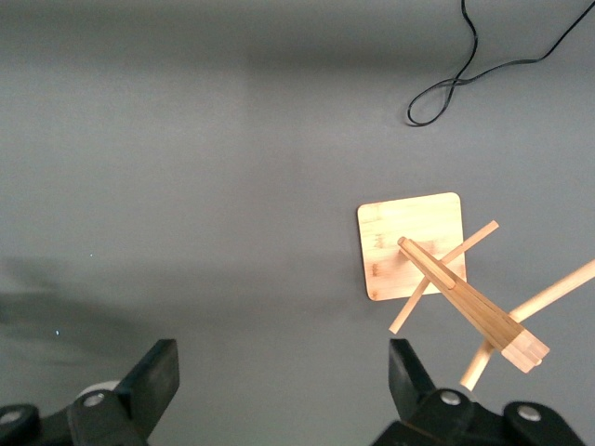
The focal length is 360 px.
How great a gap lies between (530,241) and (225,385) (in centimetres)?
56.8

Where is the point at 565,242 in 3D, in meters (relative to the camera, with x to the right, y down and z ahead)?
(0.427, 0.030, 0.573)

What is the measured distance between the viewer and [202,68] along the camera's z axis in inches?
21.93

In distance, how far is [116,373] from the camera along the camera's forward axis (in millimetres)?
639

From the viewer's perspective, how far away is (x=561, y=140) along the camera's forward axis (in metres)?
0.55

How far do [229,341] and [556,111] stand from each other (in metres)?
0.64

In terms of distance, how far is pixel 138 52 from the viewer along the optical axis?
557 mm

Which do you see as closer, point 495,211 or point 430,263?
point 430,263

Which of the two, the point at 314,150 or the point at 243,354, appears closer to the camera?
the point at 314,150

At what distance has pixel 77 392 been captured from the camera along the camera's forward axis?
25.50 inches

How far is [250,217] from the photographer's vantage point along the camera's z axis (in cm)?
58.8

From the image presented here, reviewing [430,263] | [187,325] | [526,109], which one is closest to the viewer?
[430,263]

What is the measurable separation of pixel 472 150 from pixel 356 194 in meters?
0.19

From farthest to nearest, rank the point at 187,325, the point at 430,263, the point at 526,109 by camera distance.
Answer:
1. the point at 187,325
2. the point at 526,109
3. the point at 430,263

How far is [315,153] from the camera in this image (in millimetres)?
569

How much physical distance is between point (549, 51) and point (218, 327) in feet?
2.23

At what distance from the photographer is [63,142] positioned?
58.3 centimetres

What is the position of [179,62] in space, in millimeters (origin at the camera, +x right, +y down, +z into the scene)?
(-188, -252, 557)

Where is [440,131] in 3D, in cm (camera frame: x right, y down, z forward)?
(21.7, -14.4, 55.6)

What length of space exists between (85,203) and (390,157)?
50.7 cm

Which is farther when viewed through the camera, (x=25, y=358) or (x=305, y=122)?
(x=25, y=358)

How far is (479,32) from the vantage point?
53.3cm

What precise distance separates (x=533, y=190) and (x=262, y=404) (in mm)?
578
